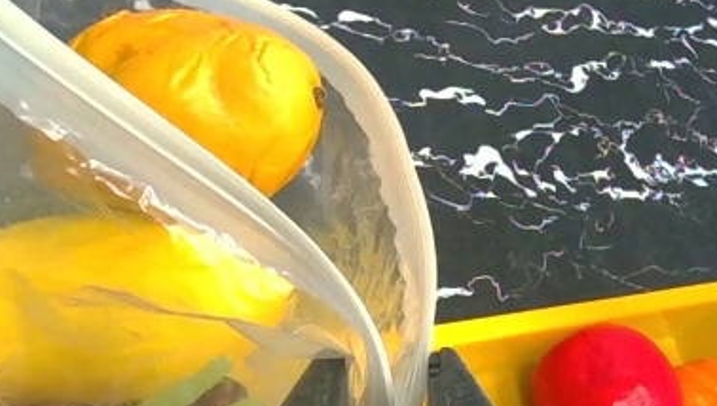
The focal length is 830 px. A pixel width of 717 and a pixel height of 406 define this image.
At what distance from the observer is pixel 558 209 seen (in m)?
0.55

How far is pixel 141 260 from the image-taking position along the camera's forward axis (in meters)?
0.17

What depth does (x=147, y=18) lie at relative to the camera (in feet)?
0.72

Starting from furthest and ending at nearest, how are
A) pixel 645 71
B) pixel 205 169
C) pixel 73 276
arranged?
pixel 645 71 → pixel 73 276 → pixel 205 169

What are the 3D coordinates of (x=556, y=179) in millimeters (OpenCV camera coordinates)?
(138, -16, 566)

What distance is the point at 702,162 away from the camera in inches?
25.64

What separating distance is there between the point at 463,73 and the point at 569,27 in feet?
0.44

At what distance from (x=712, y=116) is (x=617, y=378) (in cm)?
36.5

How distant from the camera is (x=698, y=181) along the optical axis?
0.64 metres

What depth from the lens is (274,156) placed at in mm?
205

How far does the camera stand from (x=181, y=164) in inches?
5.69

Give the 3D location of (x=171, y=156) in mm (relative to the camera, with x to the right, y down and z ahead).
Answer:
(-32, -8, 144)

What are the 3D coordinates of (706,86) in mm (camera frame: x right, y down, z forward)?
(302, -101, 705)

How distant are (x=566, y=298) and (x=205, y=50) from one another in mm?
364

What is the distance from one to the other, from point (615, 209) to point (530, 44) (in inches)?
5.61

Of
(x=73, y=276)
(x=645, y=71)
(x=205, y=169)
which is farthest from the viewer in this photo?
(x=645, y=71)

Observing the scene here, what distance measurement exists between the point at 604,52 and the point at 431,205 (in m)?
0.25

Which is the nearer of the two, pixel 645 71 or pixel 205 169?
pixel 205 169

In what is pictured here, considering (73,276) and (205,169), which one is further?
(73,276)

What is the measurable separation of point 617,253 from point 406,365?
46.4cm

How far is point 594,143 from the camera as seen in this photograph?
0.60 meters

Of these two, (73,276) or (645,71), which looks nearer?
(73,276)

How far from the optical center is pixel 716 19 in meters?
0.77
